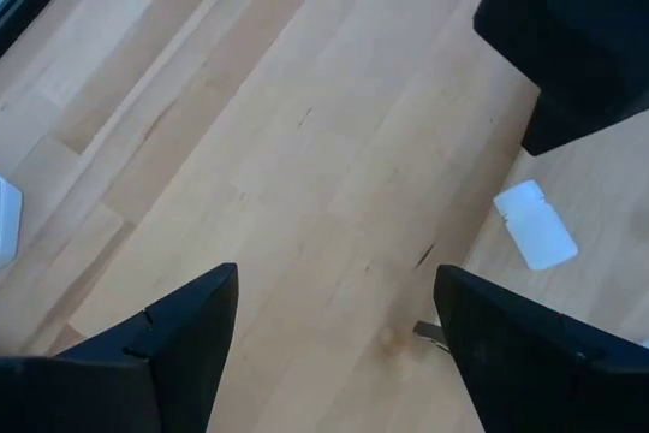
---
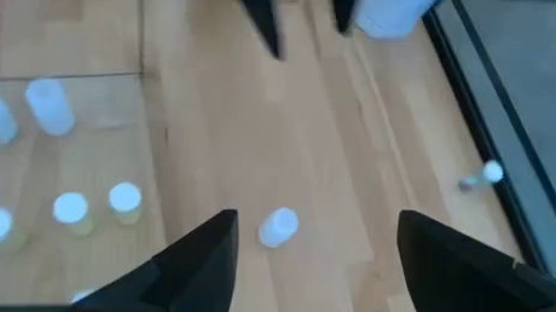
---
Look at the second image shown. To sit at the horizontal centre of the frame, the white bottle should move right.
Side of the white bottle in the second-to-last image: right.
